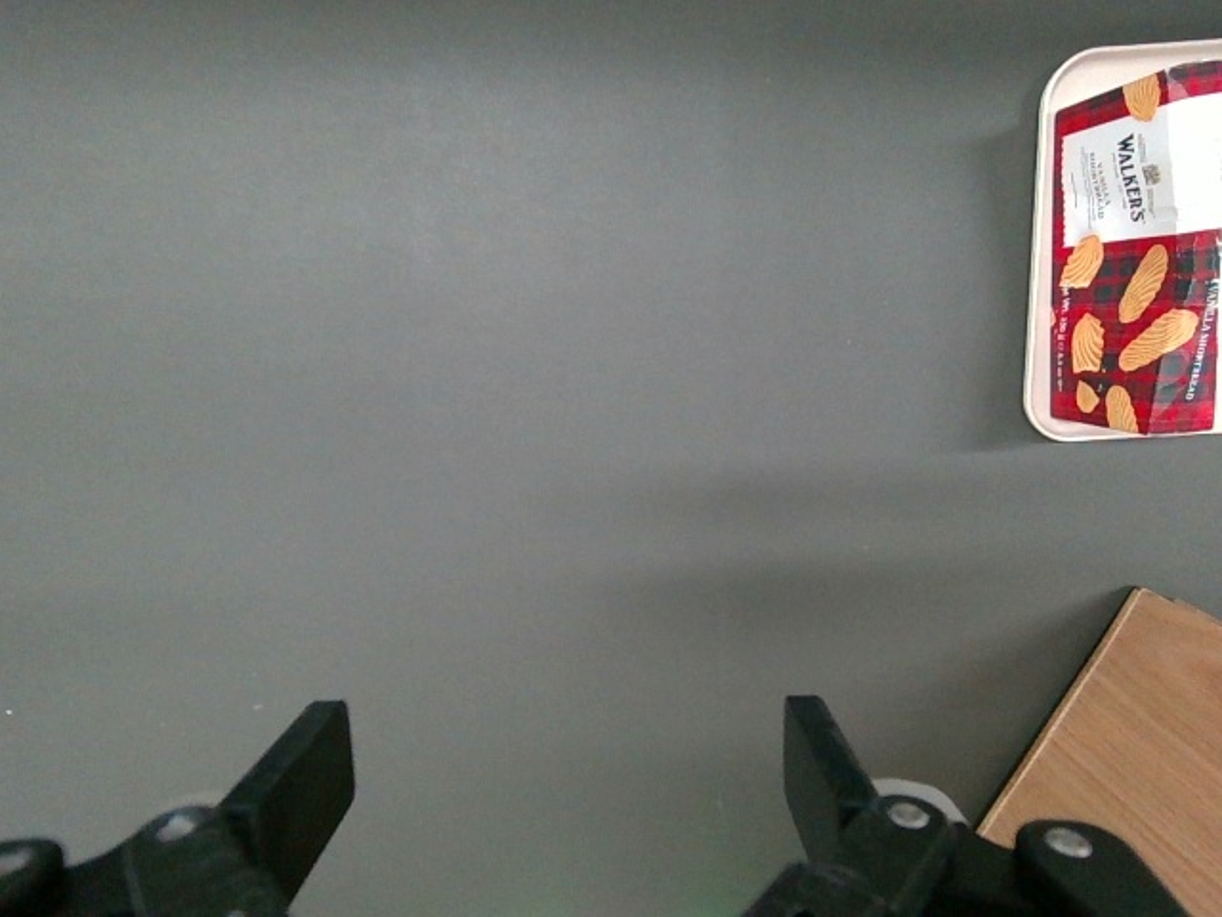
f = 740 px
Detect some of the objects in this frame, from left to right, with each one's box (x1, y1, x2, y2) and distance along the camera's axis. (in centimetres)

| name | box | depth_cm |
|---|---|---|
| white tray | [1023, 40, 1222, 441] | 50.1 |
| red cookie package | [1041, 61, 1222, 436] | 46.0 |

